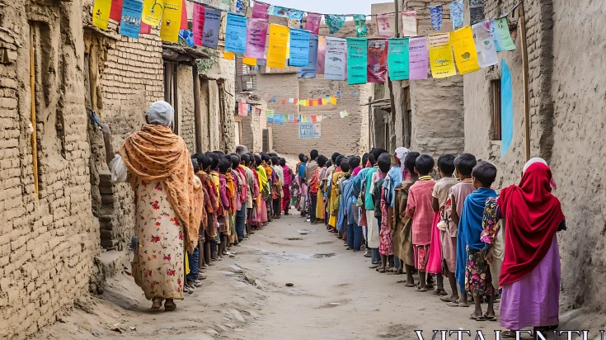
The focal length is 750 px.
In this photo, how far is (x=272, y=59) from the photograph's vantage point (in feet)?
35.5

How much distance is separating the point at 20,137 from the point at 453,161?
4256mm

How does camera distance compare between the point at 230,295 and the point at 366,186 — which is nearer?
the point at 230,295

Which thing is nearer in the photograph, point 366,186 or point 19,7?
point 19,7

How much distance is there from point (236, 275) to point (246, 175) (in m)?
4.72

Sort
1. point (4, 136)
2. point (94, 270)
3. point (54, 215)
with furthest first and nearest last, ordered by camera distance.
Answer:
1. point (94, 270)
2. point (54, 215)
3. point (4, 136)

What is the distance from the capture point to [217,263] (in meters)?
10.9

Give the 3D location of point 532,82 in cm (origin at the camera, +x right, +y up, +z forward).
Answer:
(248, 94, 814)

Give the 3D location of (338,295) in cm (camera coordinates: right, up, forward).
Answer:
(42, -149, 892)

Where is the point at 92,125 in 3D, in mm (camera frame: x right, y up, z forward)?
(-2313, 494, 8299)

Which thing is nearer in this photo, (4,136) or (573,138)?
(4,136)

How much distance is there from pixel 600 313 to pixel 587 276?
0.44 m

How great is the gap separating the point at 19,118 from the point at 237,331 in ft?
9.19

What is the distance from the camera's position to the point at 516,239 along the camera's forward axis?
5899 mm

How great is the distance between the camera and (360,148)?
104ft

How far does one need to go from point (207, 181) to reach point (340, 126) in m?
21.7

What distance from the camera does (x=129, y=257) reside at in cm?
869

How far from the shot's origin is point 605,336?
5557mm

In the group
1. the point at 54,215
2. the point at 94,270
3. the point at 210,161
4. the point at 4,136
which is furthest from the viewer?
the point at 210,161

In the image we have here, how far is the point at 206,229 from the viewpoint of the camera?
1034 centimetres

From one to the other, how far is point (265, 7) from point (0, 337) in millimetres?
7393

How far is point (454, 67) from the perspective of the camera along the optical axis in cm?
1062

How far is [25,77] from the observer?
5.58 m
